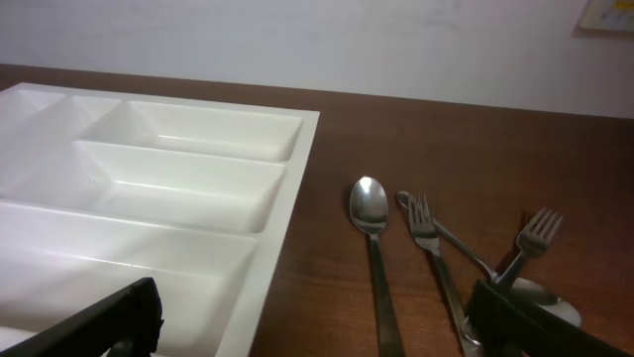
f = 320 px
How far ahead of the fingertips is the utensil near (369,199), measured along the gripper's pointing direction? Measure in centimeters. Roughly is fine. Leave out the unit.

22

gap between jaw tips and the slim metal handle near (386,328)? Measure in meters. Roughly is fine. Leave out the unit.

0.18

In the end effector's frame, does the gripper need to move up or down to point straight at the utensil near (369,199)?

down

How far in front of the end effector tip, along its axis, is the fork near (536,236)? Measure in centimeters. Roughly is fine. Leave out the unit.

20

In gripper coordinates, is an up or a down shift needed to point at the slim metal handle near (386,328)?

down

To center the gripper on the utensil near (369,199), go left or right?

right

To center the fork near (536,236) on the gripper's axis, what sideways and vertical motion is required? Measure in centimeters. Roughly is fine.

right by 23, then down by 12

